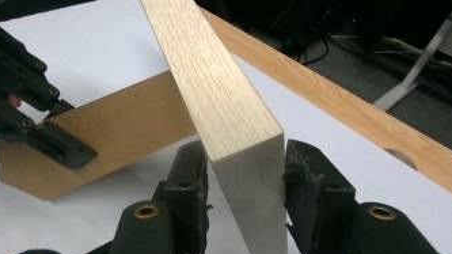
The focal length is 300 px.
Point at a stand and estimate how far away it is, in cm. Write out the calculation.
Location: (126, 132)
Edge pixels: (78, 108), (106, 174)
Size in pixels = √((106 - 78)² + (174 - 108)²) = 72 px
Physical size ≈ 5.1 cm
Depth = focal length · physical size / size in pixels = 300 · 5.1 / 72 = 21.2 cm
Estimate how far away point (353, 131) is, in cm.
36.5
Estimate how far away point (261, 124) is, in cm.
8.0
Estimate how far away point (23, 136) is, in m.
0.183
